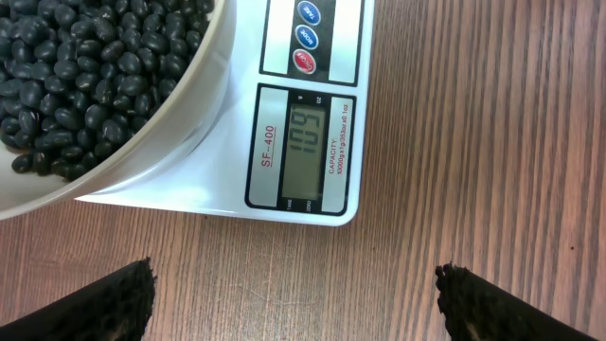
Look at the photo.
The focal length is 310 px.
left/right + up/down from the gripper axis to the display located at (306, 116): Right: 2 millimetres and up: 25 millimetres
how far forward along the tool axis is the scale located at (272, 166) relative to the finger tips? 78 millimetres
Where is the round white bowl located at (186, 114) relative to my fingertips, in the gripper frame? Left: 37 millimetres, up: 46 millimetres and forward: 25 millimetres
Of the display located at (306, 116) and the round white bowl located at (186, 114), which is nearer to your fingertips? The round white bowl
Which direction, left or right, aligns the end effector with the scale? Left
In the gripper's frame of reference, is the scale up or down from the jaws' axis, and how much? Up: 2 millimetres
